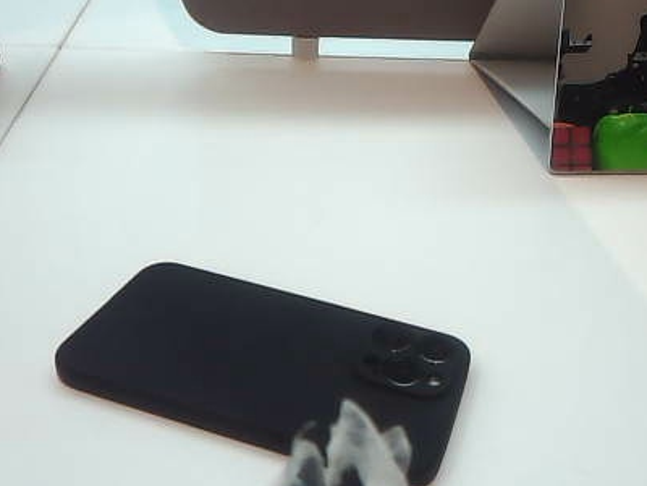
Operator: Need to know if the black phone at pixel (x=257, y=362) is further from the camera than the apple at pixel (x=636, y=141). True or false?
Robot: False.
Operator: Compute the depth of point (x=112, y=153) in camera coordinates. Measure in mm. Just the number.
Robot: 479
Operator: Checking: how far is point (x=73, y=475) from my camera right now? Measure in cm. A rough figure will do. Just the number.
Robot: 28
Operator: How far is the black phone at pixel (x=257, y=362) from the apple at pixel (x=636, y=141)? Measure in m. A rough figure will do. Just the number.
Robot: 0.31
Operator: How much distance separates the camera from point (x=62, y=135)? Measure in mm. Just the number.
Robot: 498
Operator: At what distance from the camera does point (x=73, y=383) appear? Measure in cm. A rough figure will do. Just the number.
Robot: 31
